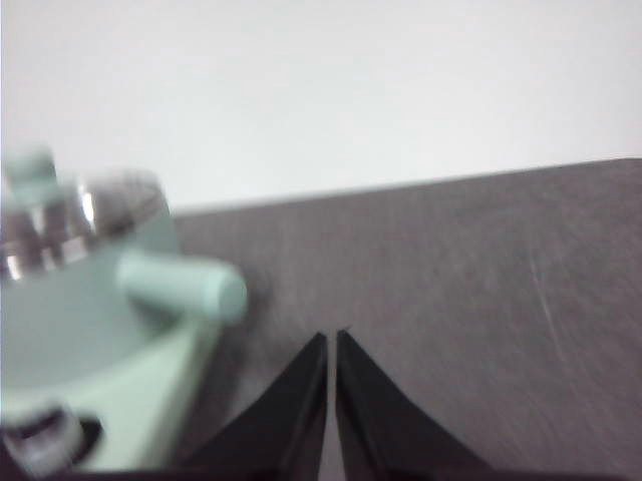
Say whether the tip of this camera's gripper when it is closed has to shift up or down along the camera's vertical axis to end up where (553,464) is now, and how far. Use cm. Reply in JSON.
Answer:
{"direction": "down", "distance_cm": 9.8}

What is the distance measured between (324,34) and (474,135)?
270mm

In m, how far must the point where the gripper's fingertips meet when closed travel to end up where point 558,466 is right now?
0.208

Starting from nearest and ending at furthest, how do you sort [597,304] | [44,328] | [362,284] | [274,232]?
[44,328] < [597,304] < [362,284] < [274,232]

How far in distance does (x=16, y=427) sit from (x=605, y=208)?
601 mm

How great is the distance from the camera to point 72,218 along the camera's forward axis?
0.290m

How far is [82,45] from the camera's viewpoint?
0.668 m

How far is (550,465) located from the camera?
256mm

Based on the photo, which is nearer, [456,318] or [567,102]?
[456,318]

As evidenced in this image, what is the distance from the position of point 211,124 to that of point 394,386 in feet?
2.237

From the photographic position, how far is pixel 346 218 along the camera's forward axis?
24.96 inches

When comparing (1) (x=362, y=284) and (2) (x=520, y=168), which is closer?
(1) (x=362, y=284)

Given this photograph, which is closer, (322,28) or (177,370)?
(177,370)

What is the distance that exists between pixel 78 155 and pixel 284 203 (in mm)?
344

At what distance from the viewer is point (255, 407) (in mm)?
83

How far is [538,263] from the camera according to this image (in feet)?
1.492

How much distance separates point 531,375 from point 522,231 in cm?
24.2

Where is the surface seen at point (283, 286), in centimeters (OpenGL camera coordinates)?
(-4.9, -5.0, -48.4)

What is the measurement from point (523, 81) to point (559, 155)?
0.131 m

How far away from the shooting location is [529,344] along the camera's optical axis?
0.349 meters

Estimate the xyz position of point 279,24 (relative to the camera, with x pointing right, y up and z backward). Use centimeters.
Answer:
(-7.0, 30.4, -64.2)

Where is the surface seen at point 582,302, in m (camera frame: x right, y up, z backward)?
(0.216, -0.054, -0.387)

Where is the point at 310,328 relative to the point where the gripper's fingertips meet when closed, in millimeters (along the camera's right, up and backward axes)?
(-18, -51, -284)

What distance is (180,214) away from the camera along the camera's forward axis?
0.749 metres

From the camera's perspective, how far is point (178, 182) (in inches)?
29.61

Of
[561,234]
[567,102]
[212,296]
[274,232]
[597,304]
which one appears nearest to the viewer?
[212,296]

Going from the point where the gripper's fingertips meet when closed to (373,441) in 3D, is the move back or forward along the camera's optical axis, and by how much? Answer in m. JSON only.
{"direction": "back", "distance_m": 0.050}
